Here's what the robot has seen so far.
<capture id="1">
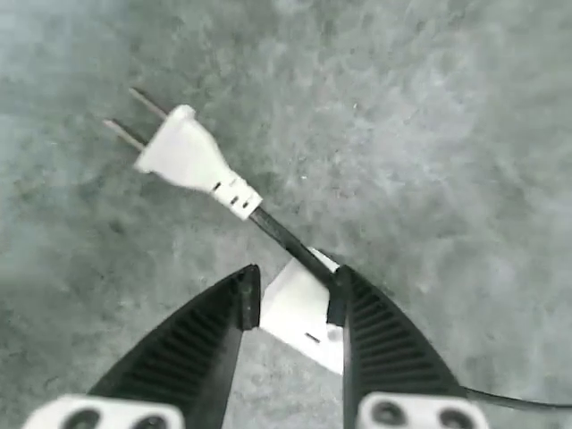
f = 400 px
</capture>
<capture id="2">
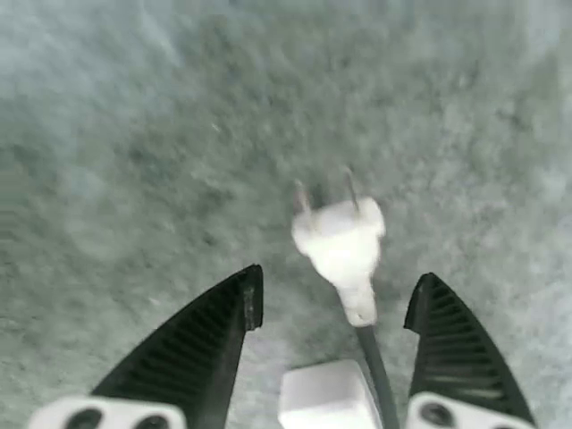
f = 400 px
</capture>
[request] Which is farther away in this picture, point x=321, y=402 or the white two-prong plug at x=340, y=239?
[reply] point x=321, y=402
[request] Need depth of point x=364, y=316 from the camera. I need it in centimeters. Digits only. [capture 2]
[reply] 12.7
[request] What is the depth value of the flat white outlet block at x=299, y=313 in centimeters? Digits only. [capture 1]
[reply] 15.6
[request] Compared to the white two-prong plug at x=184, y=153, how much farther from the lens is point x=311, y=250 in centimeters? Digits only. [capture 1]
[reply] 2.5
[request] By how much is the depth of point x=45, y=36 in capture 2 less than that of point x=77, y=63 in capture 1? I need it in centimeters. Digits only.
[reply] 2.9
